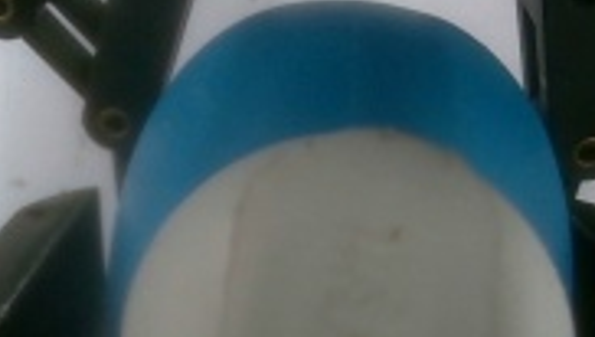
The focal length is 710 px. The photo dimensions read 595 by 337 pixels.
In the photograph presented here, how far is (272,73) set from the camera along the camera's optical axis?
0.259 ft

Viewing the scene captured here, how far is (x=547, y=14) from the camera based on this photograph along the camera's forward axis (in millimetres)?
78

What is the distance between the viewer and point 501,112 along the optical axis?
3.34 inches

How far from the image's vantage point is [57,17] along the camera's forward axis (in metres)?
0.083

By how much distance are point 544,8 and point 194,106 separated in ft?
0.128

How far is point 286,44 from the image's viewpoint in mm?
83

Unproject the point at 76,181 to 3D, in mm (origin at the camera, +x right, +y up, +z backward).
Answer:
(-108, -7, -339)

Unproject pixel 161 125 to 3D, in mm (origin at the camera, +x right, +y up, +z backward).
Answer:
(-16, 5, -85)

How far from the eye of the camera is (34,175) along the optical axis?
0.338 meters

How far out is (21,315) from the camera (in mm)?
83

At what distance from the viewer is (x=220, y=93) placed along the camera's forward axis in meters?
0.079

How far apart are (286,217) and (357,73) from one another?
38 millimetres

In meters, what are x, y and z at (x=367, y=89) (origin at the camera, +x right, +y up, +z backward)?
(0.007, 0.008, -0.076)

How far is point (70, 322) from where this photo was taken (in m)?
0.100
